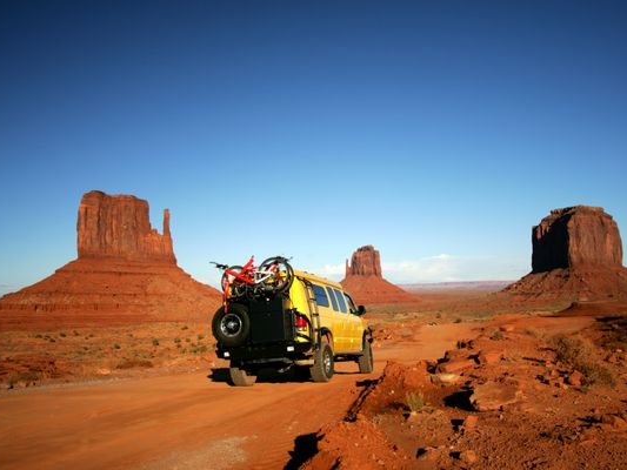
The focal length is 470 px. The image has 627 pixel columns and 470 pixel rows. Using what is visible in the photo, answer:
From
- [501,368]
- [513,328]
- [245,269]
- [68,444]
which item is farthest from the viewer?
[513,328]

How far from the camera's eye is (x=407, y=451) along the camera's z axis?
5180mm

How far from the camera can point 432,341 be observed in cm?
2549

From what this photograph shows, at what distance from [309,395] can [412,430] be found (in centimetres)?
343

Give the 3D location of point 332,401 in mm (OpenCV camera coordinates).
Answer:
(337, 2965, 8391)

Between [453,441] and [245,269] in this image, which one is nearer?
[453,441]

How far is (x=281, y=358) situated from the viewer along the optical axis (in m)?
10.2

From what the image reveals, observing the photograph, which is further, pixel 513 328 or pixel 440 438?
pixel 513 328

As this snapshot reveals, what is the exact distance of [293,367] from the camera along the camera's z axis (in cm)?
1089

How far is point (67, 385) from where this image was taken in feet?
43.7

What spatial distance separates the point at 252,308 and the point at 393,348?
14.0 meters

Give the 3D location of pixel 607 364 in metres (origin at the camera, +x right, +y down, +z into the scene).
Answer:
(5.87, 2.60, 9.30)

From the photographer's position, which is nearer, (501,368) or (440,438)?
(440,438)

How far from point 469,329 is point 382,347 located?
744 centimetres

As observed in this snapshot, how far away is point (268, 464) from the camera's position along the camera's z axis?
17.9ft

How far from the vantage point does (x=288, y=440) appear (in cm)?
630

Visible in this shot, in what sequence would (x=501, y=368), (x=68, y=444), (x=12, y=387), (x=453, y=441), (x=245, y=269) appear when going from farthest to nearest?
1. (x=12, y=387)
2. (x=245, y=269)
3. (x=501, y=368)
4. (x=68, y=444)
5. (x=453, y=441)

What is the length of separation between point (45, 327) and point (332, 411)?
6575cm

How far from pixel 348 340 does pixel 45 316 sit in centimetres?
6637

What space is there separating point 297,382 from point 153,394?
329 cm

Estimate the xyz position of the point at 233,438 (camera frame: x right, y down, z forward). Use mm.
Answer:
(-1102, 2821, 6543)

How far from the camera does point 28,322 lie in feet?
211

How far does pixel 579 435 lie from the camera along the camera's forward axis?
4905 millimetres
